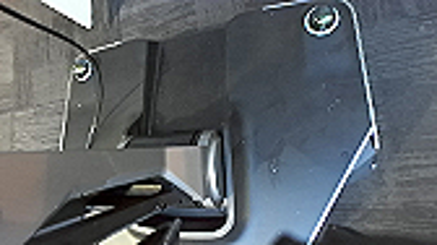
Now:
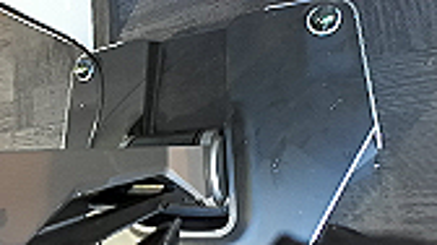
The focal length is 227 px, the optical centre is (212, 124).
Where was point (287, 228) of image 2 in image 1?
[285, 228]
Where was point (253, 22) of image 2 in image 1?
[251, 22]
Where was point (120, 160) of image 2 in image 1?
[118, 161]
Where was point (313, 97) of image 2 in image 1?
[311, 98]
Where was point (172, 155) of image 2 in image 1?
[170, 156]
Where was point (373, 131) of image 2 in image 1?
[370, 132]
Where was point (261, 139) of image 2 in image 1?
[259, 139]
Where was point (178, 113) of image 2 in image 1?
[176, 113]
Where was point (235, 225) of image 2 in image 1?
[233, 225]
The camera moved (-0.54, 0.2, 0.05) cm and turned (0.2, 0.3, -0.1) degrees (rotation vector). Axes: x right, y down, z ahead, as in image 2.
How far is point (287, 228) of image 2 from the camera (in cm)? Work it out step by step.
In image 1: (285, 228)
Lens distortion: small
Corrected for the turn = (285, 228) rotated by (-0.2, -0.3, 0.1) degrees = (284, 229)
Disparity in x = 284 - 287 = -3 px, too small to triangulate
Depth by eye ~ 35.5 cm
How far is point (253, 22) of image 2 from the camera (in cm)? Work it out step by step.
In image 1: (251, 22)
Lens distortion: small
Corrected for the turn = (251, 22) rotated by (-0.2, -0.3, 0.1) degrees = (250, 23)
Disparity in x = 250 - 253 = -3 px, too small to triangulate
Depth by eye ~ 44.6 cm
